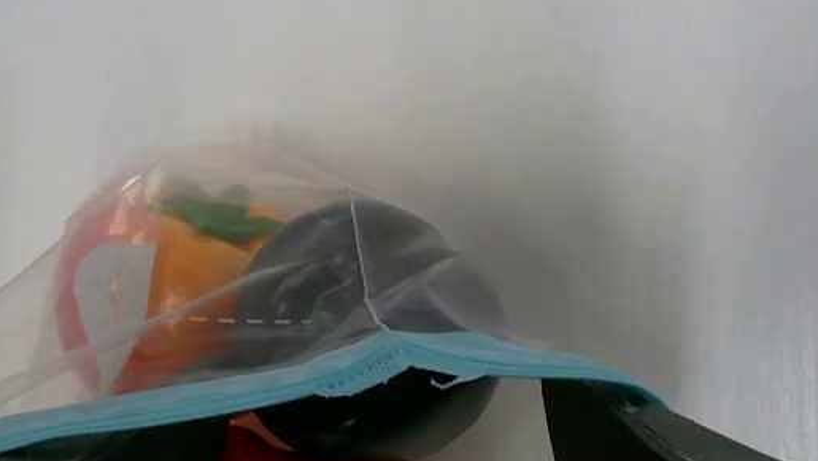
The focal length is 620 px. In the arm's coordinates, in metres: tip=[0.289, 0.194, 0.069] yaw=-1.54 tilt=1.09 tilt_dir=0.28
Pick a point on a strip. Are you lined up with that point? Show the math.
Strip: at (213, 395)
Going straight down, the gripper lands at: (386, 363)
Gap right in the image: about -0.007 m
Gap up in the image: about -0.007 m
Image right, in the arm's axes = (cos(yaw), sin(yaw)) = (cos(-1.54), sin(-1.54)) = (0.031, -1.000)
Image up, in the arm's axes = (-sin(yaw), cos(yaw)) = (1.000, 0.031)
Move = gap right * image right + gap up * image up = -0.007 * (0.031, -1.000) + (-0.007) * (1.000, 0.031) = (-0.007, 0.007) m
New position = tip + move = (0.289, 0.194) + (-0.007, 0.007) = (0.282, 0.201) m
Distance to move = sqrt((-0.007)^2 + 0.007^2) = 0.010 m
Lined up (within 0.02 m)? 0.010 < 0.02, so yes
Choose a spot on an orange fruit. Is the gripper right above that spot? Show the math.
Orange fruit: at (197, 275)
Going straight down, the gripper lands at: (386, 363)
Gap right in the image: about -0.042 m
Gap up in the image: about 0.021 m
Image right, in the arm's axes = (cos(yaw), sin(yaw)) = (cos(-1.54), sin(-1.54)) = (0.031, -1.000)
Image up, in the arm's axes = (-sin(yaw), cos(yaw)) = (1.000, 0.031)
Move = gap right * image right + gap up * image up = -0.042 * (0.031, -1.000) + 0.021 * (1.000, 0.031) = (0.020, 0.043) m
New position = tip + move = (0.289, 0.194) + (0.020, 0.043) = (0.309, 0.237) m
Distance to move = sqrt(0.020^2 + 0.043^2) = 0.047 m
Lined up (within 0.02 m)? 0.047 >= 0.02, so no
